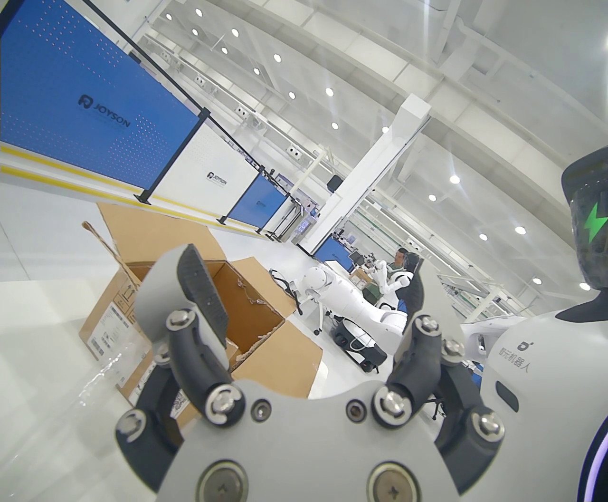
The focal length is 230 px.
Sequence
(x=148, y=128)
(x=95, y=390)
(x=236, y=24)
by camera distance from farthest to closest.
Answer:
1. (x=236, y=24)
2. (x=148, y=128)
3. (x=95, y=390)

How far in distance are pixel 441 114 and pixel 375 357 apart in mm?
7089

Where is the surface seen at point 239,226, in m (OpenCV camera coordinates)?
(-1.362, -0.485, 4.378)

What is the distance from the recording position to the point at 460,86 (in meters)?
6.385

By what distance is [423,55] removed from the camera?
6414mm

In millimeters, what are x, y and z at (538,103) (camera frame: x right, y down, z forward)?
(6051, -3910, 5361)

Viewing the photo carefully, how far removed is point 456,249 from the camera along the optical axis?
8.443 meters

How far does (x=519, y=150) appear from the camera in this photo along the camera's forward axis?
19.197ft

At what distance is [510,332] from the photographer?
0.386m

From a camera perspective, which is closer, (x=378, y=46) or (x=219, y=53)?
(x=378, y=46)

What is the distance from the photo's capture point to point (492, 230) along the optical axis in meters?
7.609

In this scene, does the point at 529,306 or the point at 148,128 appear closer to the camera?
the point at 148,128

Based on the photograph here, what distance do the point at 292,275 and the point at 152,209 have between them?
8.395 ft

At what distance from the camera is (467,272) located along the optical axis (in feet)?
26.990

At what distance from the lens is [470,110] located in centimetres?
626.8

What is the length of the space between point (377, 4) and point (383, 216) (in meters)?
6.572

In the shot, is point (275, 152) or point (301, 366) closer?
point (301, 366)

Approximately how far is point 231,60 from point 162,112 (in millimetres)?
9549

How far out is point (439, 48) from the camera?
6023 millimetres

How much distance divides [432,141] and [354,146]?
106.96 inches

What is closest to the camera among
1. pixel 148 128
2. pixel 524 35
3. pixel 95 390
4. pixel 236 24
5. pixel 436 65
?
pixel 95 390

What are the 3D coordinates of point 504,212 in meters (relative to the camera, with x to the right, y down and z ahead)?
(6.516, -1.285, 7.343)

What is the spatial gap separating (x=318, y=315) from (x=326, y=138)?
7.748m
